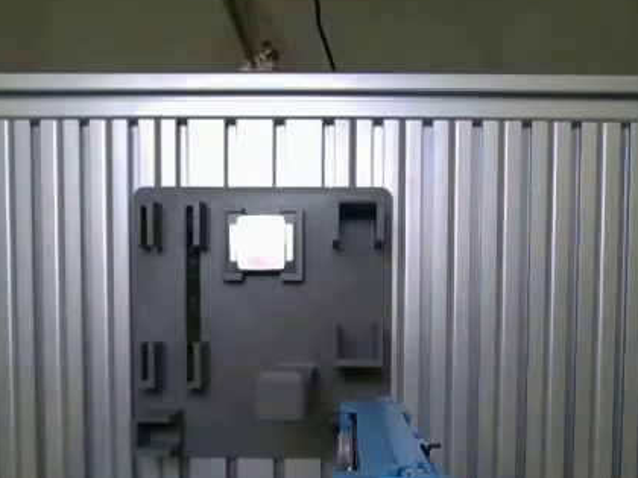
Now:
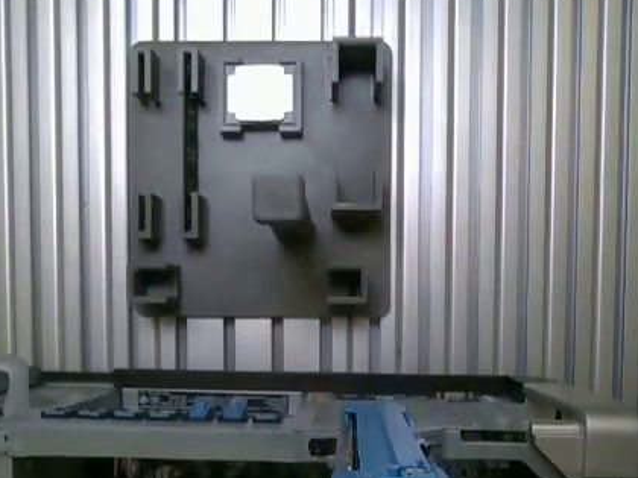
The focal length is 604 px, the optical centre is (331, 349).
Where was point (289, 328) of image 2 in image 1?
[290, 467]
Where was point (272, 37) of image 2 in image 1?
[273, 183]
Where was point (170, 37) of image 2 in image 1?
[172, 182]
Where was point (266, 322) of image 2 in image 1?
[268, 461]
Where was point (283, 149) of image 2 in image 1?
[284, 296]
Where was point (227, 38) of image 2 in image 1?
[228, 184]
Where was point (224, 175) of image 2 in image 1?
[226, 322]
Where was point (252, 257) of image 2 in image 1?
[254, 401]
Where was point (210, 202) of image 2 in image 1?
[212, 349]
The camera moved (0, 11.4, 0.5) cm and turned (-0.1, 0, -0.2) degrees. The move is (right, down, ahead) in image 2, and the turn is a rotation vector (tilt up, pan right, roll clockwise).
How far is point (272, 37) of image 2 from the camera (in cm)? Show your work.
Same point in image 1: (273, 183)
Lens distortion: small
Without the rotation = (273, 183) rotated by (0.1, 0, 0.2) degrees = (274, 182)
Disparity in y = 182 - 37 = 145 px
Pixels from centre = 182 - 349 = -167 px
Depth = (focal length * move down - pixels from centre * move ahead) / disparity = (604 * 11.4 - (-167) * 0.5) / 145 = (6885.6 - (-83.5)) / 145 = 6969.1 / 145 = 48.1 cm
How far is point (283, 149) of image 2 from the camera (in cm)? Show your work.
Same point in image 1: (284, 296)
Lens distortion: small
Without the rotation = (284, 296) rotated by (0.1, 0, 0.2) degrees = (284, 295)
Disparity in y = 295 - 149 = 146 px
Pixels from centre = 295 - 349 = -54 px
Depth = (focal length * move down - pixels from centre * move ahead) / disparity = (604 * 11.4 - (-54) * 0.5) / 146 = (6885.6 - (-27)) / 146 = 6912.6 / 146 = 47.3 cm
